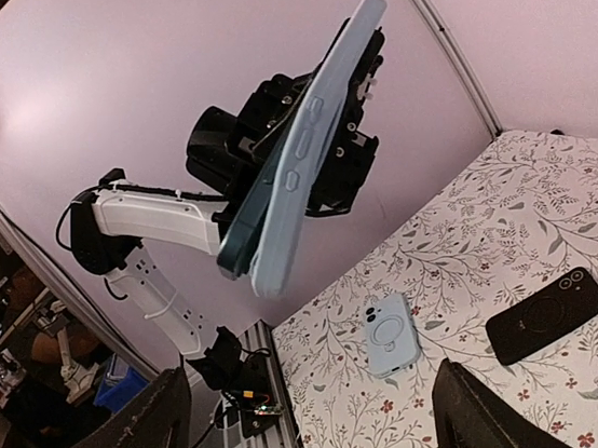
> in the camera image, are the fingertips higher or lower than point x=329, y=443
The fingertips are higher in the camera image.
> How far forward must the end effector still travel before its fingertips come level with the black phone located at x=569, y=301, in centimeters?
The black phone located at x=569, y=301 is 20.0 cm ahead.
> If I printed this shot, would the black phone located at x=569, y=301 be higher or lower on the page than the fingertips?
In the shot, the black phone located at x=569, y=301 appears higher than the fingertips.
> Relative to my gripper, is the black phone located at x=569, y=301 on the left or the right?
That's right.
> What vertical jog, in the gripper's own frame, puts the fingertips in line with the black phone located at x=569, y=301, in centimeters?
It's 16.9 cm down.
